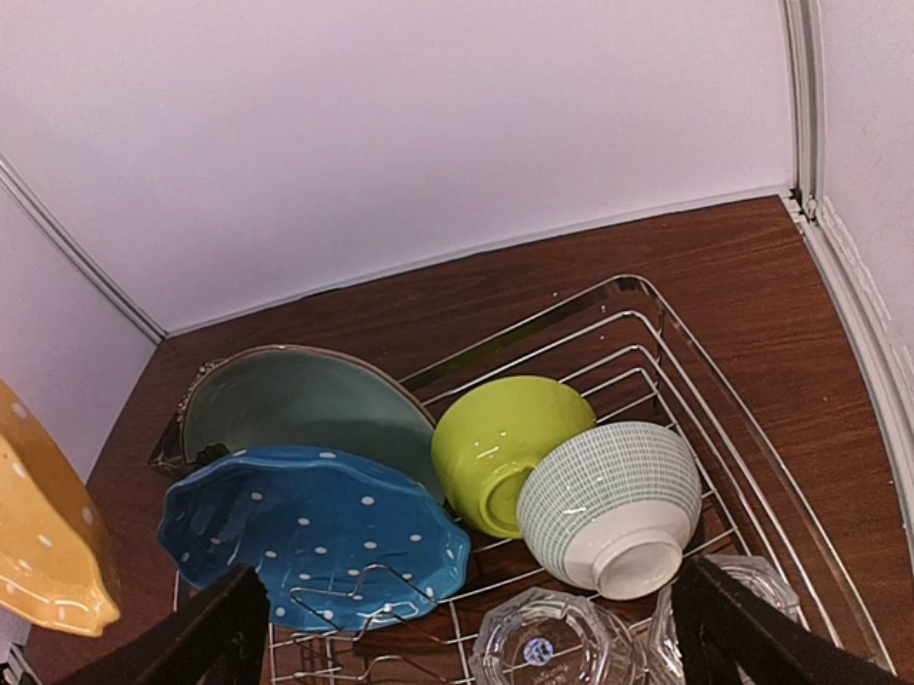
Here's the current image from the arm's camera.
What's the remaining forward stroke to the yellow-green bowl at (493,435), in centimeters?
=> Close to 16.3 cm.
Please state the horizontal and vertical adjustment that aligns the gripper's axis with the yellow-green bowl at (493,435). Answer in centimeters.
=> It's 1.4 cm right and 7.1 cm down in the gripper's frame.
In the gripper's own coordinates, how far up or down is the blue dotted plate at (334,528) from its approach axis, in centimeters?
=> Go 12.3 cm down.
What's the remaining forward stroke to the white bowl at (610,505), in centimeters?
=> Close to 10.7 cm.
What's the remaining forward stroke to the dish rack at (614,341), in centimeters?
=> Close to 32.1 cm.
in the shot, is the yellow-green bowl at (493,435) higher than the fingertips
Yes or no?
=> Yes.
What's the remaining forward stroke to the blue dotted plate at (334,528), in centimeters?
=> Close to 13.7 cm.
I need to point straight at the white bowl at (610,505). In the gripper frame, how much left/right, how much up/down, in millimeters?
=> To line the gripper up with the white bowl at (610,505) in its own frame, it should move 70 mm right and 76 mm down.
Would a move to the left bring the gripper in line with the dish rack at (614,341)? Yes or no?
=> No.
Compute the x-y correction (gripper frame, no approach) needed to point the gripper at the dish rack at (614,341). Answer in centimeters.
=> To center the dish rack at (614,341) on the tool axis, the gripper moves 13.2 cm right and 8.3 cm down.
